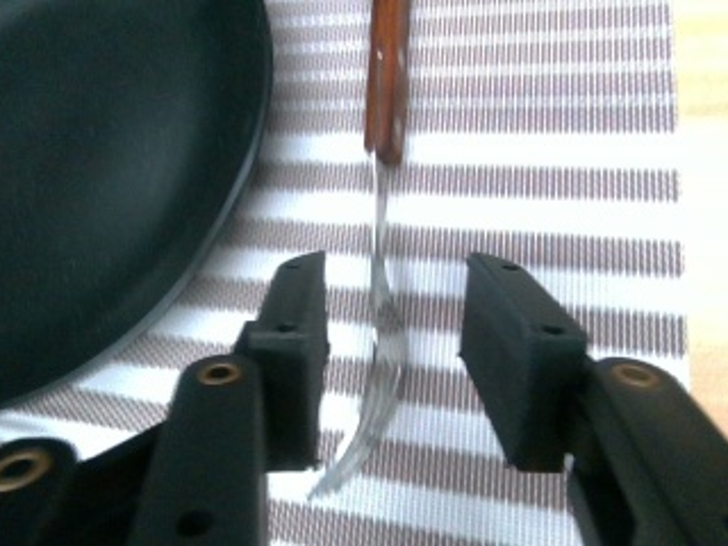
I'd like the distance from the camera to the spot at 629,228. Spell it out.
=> fifteen centimetres
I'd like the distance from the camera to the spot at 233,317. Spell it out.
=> seventeen centimetres
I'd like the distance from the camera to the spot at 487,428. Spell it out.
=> fourteen centimetres
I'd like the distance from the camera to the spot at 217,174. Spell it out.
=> sixteen centimetres
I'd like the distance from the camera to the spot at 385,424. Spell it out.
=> fifteen centimetres
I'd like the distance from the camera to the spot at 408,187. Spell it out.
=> seventeen centimetres
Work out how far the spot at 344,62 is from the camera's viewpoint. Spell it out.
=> eighteen centimetres
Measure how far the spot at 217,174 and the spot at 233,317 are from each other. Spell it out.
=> five centimetres
